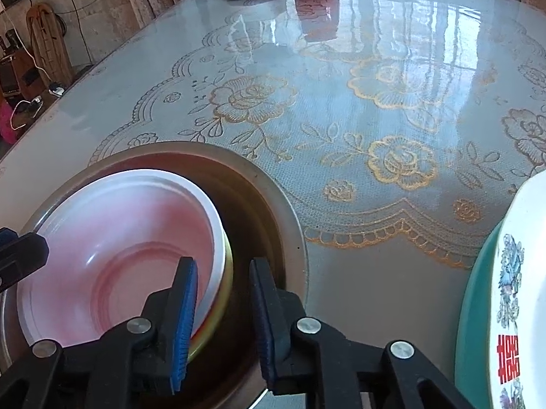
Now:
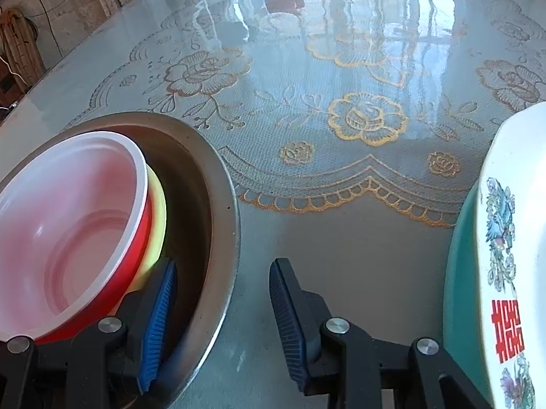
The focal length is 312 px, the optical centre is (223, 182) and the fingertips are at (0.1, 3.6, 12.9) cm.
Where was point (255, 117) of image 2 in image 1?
[301, 152]
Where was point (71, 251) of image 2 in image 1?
[118, 275]
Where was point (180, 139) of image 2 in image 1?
[244, 179]
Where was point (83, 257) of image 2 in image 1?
[130, 282]
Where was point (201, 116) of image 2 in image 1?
[249, 144]
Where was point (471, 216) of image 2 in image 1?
[487, 263]
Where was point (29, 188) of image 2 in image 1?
[83, 211]
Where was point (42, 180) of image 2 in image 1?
[96, 206]
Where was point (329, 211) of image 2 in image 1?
[367, 248]
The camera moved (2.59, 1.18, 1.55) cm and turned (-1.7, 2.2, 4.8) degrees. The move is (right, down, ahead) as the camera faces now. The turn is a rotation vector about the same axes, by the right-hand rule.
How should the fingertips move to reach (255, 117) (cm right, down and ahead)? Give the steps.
Match in image 1: (301, 152)
Lens distortion: small
Without the rotation = (301, 152) rotated by (1.7, -2.2, -4.8) degrees = (286, 137)
Disparity in x = 286 - 255 = 31 px
Pixels from centre = 286 - 223 = 63 px
Depth = (focal length × move right - pixels from centre × move ahead) / disparity = (312 × 2.59 - 63 × 1.55) / 31 = (808.08 - 97.65) / 31 = 710.43 / 31 = 22.9 cm
Right of the camera = (x - centre x) × depth / focal length = (255 - 223) × 22.9 / 312 = 2.3 cm
Down from the camera = (y - centre y) × depth / focal length = (117 - 182) × 22.9 / 312 = -4.8 cm
From the fingertips = (right, down, depth) - fingertips = (2.3, -4.8, 22.9) - (0.1, 3.6, 12.9) = (2.2, -8.4, 10.0) cm
Is that point where the fingertips would close? no
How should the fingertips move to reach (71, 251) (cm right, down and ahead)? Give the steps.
Match in image 1: (118, 275)
Lens distortion: too large to triangulate
Depth by eye ≈ 16.3 cm
Right of the camera ≈ -8.8 cm
Down from the camera ≈ 4.0 cm
From the fingertips = (right, down, depth) - fingertips = (-8.8, 4.0, 16.3) - (0.1, 3.6, 12.9) = (-8.9, 0.4, 3.4) cm
Is that point where the fingertips would close? no
